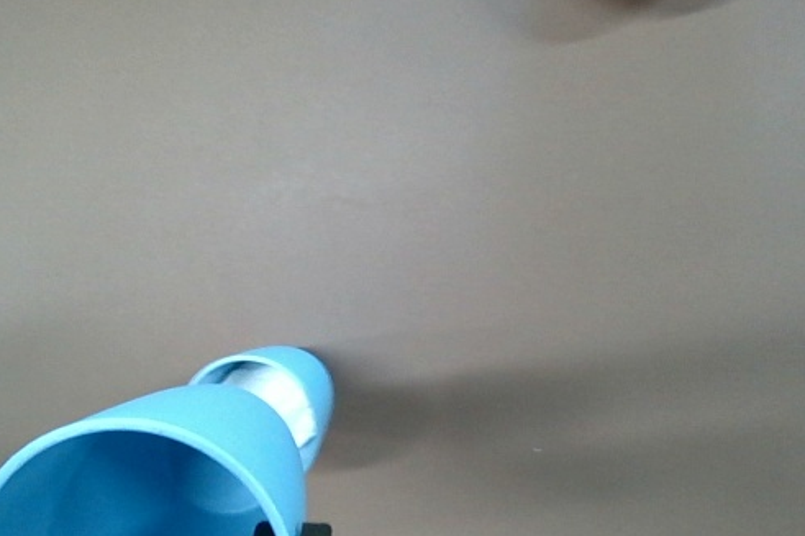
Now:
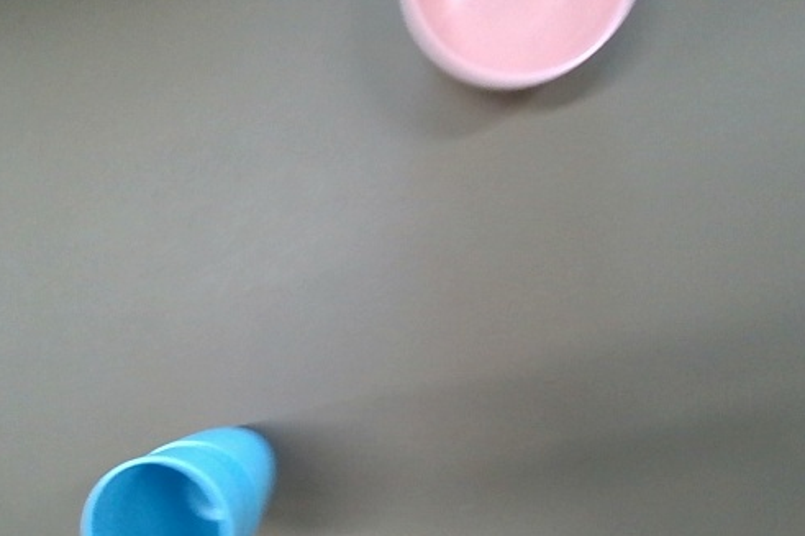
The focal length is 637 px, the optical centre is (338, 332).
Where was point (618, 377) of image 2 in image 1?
[719, 324]
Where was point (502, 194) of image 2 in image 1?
[610, 110]
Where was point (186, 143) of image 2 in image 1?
[261, 33]
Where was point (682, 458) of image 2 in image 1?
[781, 418]
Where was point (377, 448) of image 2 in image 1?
[443, 381]
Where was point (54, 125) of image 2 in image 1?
[119, 5]
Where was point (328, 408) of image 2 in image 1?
[393, 335]
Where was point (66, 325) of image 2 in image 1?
[117, 226]
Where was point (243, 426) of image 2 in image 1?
[300, 348]
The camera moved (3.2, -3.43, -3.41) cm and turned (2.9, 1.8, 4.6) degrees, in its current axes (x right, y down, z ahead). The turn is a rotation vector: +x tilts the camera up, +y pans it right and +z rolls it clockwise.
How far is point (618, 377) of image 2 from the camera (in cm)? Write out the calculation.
Match in image 1: (719, 324)
Lens distortion: small
Corrected for the turn = (719, 324) rotated by (-2.9, -1.8, -4.6) degrees = (692, 327)
Disparity in x = 692 - 618 = 74 px
Pixels from centre = 692 - 338 = 354 px
Depth = (focal length * move right - pixels from centre * move ahead) / disparity = (637 * 3.2 - 354 * (-3.41)) / 74 = (2038.4 - (-1207.14)) / 74 = 3245.54 / 74 = 43.9 cm
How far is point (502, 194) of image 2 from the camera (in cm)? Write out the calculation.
Match in image 1: (610, 110)
Lens distortion: small
Corrected for the turn = (610, 110) rotated by (-2.9, -1.8, -4.6) degrees = (566, 128)
Disparity in y = 128 - 194 = -66 px
Pixels from centre = 128 - 332 = -204 px
Depth = (focal length * move down - pixels from centre * move ahead) / disparity = (637 * (-3.43) - (-204) * (-3.41)) / (-66) = (-2184.91 - 695.64) / (-66) = -2880.55 / (-66) = 43.6 cm
